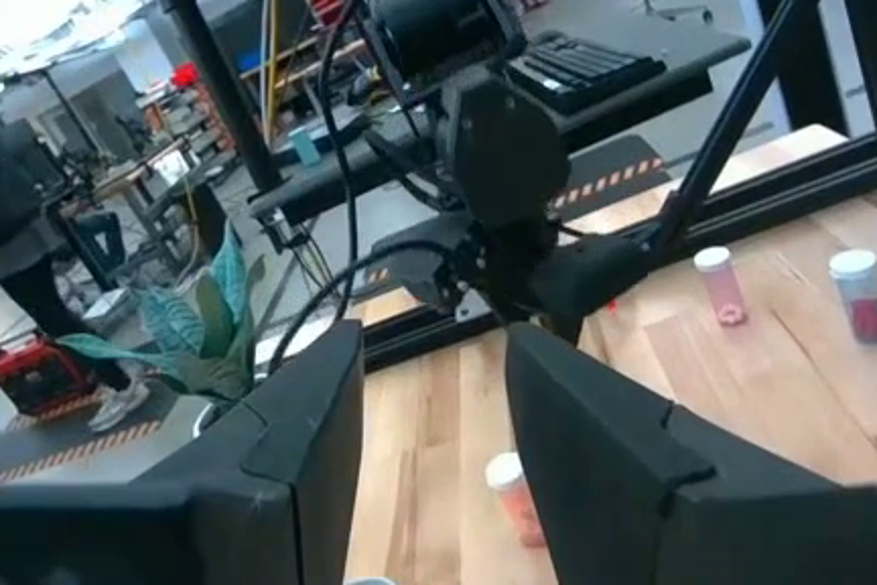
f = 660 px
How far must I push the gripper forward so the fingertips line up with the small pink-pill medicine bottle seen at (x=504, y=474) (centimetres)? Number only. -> 24.1
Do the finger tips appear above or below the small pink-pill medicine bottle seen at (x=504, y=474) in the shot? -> above
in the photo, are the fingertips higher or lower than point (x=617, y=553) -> higher
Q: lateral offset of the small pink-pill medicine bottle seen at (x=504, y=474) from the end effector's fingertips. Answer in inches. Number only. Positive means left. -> -2.7
